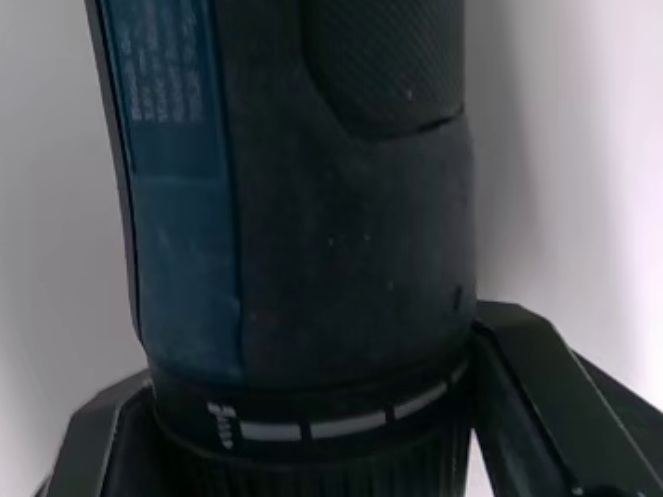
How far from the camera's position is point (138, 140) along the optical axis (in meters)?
0.067

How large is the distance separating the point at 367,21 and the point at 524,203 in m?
0.048

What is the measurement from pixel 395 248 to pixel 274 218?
1.2 cm

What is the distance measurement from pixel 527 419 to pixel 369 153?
0.095 feet

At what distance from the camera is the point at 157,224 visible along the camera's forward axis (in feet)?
0.224

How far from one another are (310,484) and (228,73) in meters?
0.041

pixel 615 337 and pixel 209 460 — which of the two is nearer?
pixel 209 460

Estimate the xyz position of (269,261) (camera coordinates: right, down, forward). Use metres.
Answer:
(-0.006, 0.001, 0.066)

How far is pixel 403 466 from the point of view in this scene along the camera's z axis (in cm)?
7.6

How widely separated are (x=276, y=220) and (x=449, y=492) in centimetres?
4.1

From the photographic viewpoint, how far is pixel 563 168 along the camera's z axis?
0.102m

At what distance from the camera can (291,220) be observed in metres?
0.066

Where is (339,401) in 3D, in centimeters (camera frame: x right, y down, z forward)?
(0.1, 1.5, 7.1)

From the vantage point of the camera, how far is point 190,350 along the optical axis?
71mm

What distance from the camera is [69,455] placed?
0.070 metres

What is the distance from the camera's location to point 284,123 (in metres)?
0.064

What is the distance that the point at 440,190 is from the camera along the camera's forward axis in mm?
71

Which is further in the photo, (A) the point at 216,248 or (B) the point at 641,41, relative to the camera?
(B) the point at 641,41

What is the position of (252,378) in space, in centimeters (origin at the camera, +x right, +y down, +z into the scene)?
(-0.8, 1.3, 6.9)

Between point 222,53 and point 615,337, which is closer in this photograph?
point 222,53
